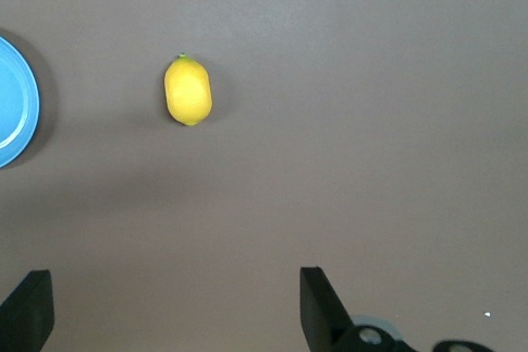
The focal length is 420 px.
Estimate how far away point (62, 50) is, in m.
0.563
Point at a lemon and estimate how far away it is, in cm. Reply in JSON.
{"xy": [186, 80], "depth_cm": 51.6}
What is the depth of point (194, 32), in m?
0.565
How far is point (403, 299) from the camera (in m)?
0.632
